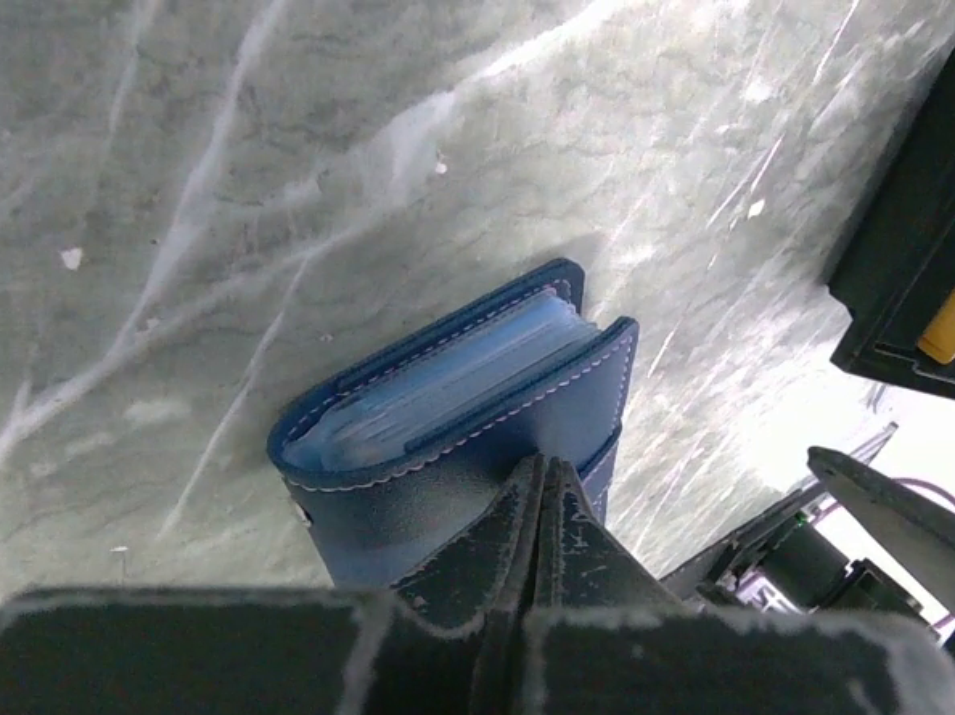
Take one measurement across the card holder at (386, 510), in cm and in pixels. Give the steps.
True size ≈ 7.3 cm
Opposite edges: (308, 530), (631, 359)
Apparent size = √((631 − 308)² + (530 − 359)²) = 365 px
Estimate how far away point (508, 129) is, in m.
0.116
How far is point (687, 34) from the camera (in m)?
0.130
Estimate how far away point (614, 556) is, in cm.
9.1
